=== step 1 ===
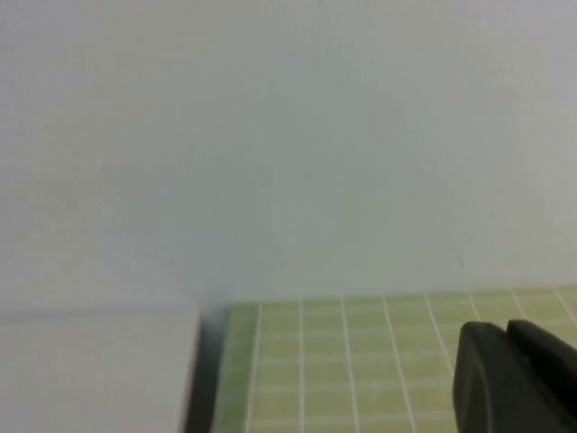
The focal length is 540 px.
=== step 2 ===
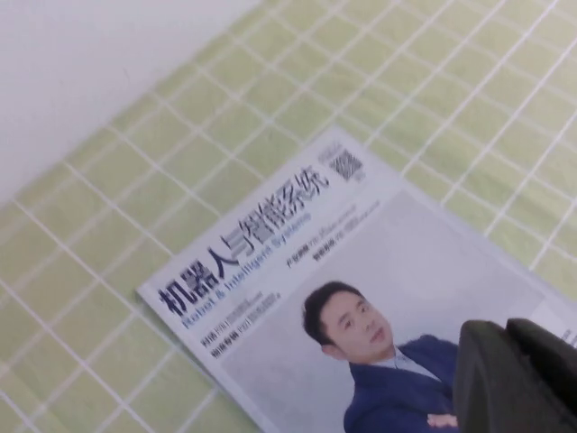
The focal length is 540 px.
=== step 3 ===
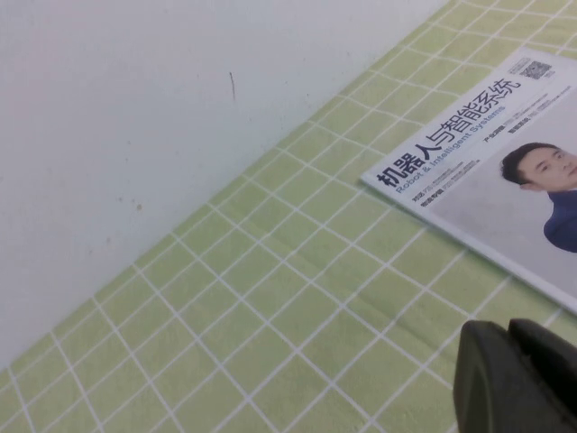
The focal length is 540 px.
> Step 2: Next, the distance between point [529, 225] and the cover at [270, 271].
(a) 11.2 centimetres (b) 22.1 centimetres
(b) 22.1 centimetres
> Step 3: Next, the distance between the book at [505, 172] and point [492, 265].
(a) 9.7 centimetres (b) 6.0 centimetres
(a) 9.7 centimetres
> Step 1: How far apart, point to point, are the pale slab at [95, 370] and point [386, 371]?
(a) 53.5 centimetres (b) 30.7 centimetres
(b) 30.7 centimetres
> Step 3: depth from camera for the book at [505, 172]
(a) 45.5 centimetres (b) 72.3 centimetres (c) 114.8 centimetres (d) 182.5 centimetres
(a) 45.5 centimetres
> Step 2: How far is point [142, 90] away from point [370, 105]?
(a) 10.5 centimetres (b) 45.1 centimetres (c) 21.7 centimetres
(c) 21.7 centimetres
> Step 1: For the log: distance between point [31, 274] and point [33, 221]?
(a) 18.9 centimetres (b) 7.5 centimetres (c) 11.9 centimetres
(b) 7.5 centimetres
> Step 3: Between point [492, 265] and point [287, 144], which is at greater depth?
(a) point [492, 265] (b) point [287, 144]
(b) point [287, 144]
